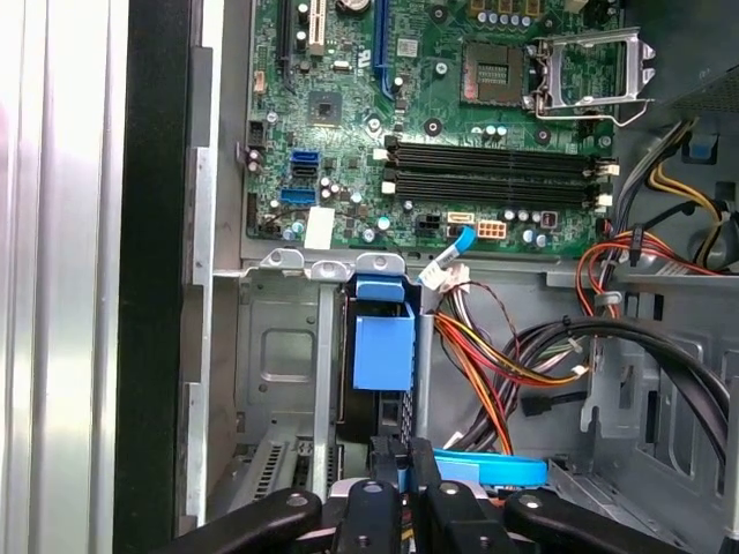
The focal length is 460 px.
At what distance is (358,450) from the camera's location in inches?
6.70

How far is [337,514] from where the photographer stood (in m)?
0.106

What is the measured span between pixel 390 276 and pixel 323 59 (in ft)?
0.665

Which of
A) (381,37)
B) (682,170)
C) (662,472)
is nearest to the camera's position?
(662,472)

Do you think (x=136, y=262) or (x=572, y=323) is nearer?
(x=136, y=262)

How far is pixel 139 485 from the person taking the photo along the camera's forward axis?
144 millimetres

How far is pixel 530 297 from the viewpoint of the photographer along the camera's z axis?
325 millimetres

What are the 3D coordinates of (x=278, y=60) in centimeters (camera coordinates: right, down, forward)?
(-5.9, -14.5, 29.5)

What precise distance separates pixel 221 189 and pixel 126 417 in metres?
0.141

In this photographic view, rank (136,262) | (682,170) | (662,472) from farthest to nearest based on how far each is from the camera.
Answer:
(682,170)
(662,472)
(136,262)

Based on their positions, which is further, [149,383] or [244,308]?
[244,308]

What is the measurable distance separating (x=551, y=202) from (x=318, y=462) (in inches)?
9.11

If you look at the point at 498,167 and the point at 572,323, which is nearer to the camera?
the point at 572,323

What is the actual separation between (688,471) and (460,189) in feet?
0.764

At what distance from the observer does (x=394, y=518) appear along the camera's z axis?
0.096 metres

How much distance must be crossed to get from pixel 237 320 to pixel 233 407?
0.058 metres

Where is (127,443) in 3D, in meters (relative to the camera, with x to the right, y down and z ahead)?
(-0.077, 0.051, 0.144)

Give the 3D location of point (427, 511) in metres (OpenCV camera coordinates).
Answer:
(0.014, 0.055, 0.109)

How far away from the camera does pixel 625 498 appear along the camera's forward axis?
0.942 ft

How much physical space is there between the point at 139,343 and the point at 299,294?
0.177 m

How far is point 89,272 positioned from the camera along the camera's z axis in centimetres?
31.0

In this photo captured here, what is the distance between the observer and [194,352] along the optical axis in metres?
0.152

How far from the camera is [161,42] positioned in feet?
0.462
